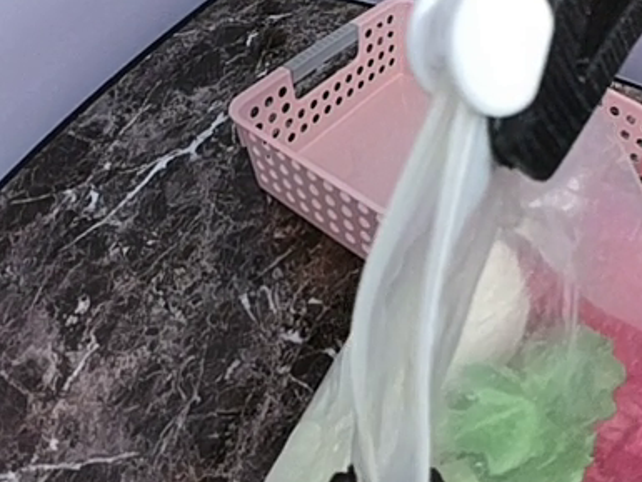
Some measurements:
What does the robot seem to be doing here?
handling a clear plastic bag

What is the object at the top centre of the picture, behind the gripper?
a pink plastic basket

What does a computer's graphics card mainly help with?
rendering images and video

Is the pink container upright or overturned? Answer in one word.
upright

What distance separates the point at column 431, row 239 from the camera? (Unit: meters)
0.071

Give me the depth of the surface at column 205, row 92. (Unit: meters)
0.545

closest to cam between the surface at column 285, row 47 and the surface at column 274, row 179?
surface at column 274, row 179

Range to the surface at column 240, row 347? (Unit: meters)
0.383

